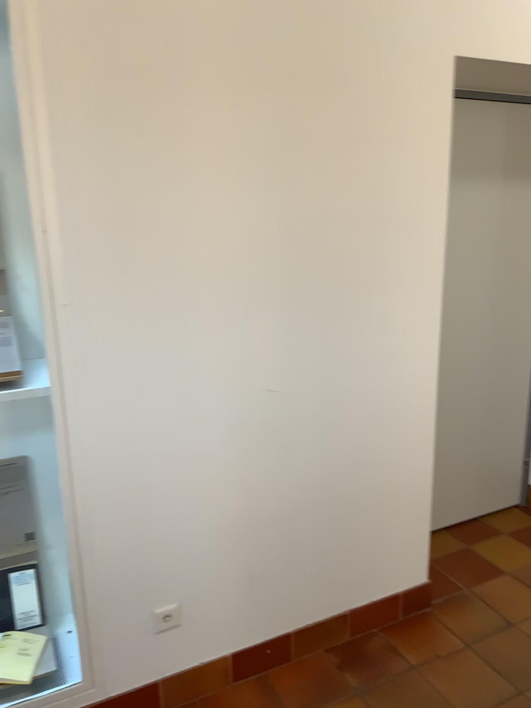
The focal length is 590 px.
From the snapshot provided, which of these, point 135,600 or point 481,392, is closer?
point 135,600

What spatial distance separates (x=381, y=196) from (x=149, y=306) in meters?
0.88

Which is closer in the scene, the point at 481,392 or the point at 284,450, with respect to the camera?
the point at 284,450

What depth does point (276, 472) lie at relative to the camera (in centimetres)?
201

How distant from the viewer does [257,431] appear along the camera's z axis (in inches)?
76.3

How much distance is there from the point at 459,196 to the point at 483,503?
163 cm

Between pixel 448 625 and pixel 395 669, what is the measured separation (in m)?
0.34

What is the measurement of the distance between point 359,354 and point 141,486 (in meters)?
0.86

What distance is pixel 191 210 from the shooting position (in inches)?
66.5

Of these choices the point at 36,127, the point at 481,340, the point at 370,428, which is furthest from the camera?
the point at 481,340

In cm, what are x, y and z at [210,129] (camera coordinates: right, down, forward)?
(-15, -61, 167)

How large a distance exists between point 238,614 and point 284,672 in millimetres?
277

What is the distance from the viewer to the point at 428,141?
2020mm

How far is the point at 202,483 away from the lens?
1882 millimetres

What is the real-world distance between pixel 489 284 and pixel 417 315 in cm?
87

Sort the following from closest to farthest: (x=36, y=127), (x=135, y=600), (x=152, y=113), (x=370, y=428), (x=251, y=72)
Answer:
(x=36, y=127) < (x=152, y=113) < (x=251, y=72) < (x=135, y=600) < (x=370, y=428)

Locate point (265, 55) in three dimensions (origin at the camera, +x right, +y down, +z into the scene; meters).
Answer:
(0.00, -0.84, 1.70)

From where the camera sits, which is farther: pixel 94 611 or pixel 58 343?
pixel 94 611

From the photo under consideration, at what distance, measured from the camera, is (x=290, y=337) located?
6.33 feet

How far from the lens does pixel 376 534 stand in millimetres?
2279

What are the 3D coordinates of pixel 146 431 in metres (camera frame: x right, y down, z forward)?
(-0.35, 0.26, 1.76)

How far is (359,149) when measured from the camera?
1.90m

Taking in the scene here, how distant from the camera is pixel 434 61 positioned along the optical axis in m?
1.99
